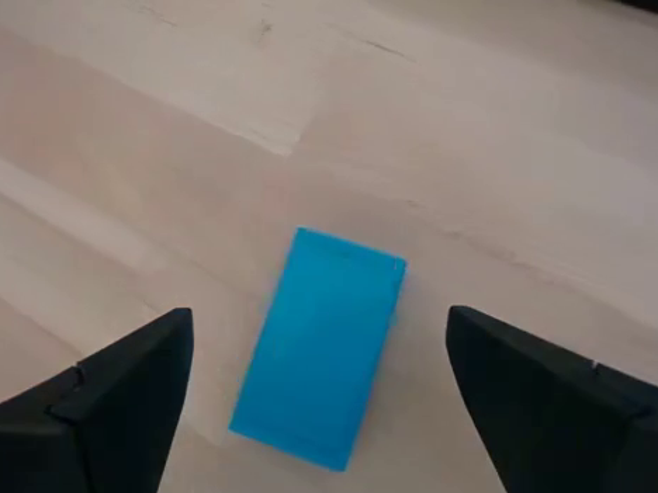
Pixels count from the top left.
Input: Next: overall length of the blue block. (in cm) Return JSON.
Output: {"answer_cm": 6.1}
Input: What width must the gripper clear to close on the blue block, in cm? Return JSON.
Output: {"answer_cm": 3.4}
